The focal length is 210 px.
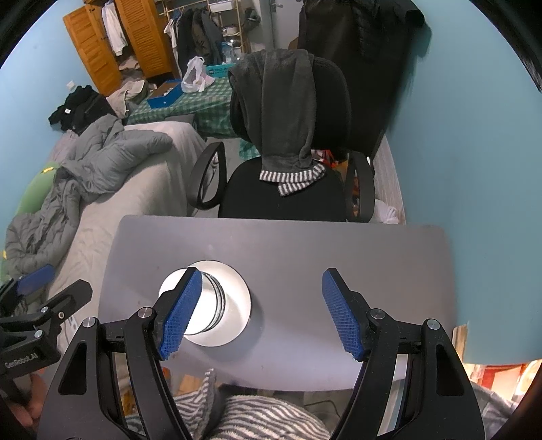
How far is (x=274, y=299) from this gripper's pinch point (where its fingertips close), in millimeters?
278

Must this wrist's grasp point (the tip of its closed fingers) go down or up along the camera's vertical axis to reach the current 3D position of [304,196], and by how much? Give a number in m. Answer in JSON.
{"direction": "up", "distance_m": 0.115}

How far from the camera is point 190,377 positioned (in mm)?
309

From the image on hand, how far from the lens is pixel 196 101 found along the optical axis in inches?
51.55

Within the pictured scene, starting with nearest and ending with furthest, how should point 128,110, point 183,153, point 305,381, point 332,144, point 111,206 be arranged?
point 305,381 → point 332,144 → point 111,206 → point 183,153 → point 128,110

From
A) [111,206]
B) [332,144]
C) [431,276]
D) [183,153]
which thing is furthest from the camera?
[183,153]

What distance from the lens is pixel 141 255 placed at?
446mm

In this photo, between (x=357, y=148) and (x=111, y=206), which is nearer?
(x=111, y=206)

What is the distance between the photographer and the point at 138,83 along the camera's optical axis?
4.581 ft

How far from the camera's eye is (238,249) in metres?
0.436

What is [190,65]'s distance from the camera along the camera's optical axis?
1.319m

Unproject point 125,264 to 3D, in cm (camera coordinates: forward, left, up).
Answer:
(43.8, 34.5, -11.5)

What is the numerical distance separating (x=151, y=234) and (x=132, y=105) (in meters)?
1.691

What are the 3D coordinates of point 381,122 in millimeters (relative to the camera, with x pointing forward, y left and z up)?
(872, -610, 497)

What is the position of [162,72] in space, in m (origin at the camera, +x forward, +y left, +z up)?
(1.631, 1.059, 1.546)

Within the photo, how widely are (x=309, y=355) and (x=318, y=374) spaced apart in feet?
0.147

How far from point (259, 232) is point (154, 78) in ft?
7.660

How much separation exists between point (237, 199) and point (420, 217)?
2.205 ft

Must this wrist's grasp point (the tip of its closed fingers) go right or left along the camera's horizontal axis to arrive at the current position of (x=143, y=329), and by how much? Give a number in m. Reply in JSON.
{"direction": "left", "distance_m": 0.049}

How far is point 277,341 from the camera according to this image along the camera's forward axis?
34.1cm

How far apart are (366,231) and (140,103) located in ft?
6.681

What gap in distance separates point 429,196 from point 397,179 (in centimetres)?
28.1

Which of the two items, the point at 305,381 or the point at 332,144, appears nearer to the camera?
the point at 305,381

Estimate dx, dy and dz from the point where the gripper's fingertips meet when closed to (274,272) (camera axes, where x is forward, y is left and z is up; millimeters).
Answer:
(276, -22, -71)

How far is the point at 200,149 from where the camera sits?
1.206 m

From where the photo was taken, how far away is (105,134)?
41.76 inches

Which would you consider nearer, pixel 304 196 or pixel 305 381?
pixel 305 381
